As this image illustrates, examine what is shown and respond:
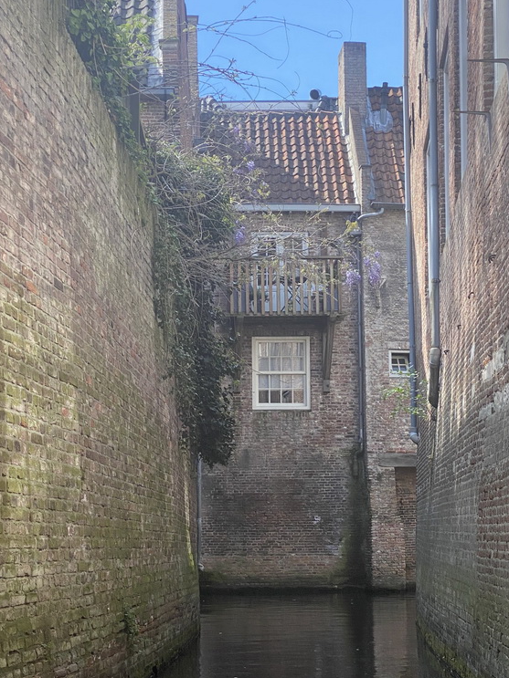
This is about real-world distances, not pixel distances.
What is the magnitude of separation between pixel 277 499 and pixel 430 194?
11538mm

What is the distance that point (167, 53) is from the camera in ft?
61.7

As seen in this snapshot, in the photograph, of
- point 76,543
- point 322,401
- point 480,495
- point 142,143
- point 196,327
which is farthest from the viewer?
point 322,401

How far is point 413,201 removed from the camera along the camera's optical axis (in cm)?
1829

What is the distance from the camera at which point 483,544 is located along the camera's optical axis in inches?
360

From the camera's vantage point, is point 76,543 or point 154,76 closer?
point 76,543

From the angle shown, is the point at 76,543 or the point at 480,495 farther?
the point at 480,495

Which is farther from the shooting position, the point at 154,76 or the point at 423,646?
the point at 154,76

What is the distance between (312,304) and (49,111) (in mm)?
16804

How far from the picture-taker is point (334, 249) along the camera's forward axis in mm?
23683

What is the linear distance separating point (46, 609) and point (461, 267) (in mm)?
6398

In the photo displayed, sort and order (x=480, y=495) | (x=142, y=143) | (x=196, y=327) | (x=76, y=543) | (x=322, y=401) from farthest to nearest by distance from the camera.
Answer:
(x=322, y=401) > (x=196, y=327) > (x=142, y=143) > (x=480, y=495) > (x=76, y=543)

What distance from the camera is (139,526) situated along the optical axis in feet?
35.1

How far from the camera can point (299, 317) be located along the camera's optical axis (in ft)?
81.0

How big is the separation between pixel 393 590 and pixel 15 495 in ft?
60.5

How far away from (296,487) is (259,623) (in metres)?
8.52

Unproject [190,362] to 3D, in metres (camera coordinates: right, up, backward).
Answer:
(-0.87, -0.33, -14.78)

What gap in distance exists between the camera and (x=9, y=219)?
6.73m

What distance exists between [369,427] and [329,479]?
154cm

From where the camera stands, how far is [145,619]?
10.4 metres

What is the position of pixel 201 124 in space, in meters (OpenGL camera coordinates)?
(-0.90, 3.66, -18.57)

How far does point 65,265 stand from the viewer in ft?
26.4

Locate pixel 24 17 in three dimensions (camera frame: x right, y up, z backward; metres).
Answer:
(-1.54, 2.15, -7.31)
